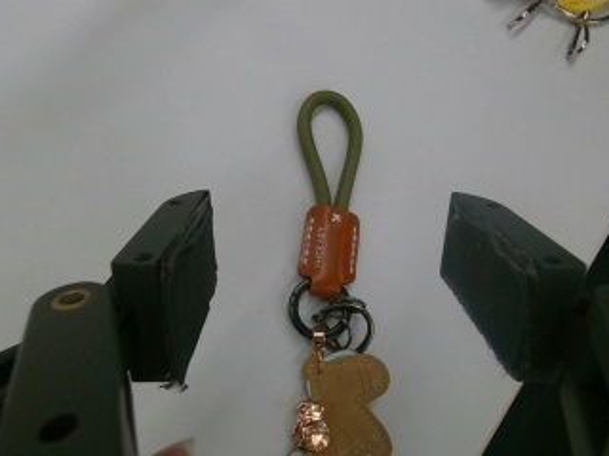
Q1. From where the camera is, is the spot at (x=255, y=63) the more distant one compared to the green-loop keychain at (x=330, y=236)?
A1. Yes.

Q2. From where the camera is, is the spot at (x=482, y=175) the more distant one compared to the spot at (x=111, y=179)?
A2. Yes.

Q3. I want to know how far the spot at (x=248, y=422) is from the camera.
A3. 16.7 centimeters.

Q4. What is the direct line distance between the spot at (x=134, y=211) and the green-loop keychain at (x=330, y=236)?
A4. 8.7 centimeters.

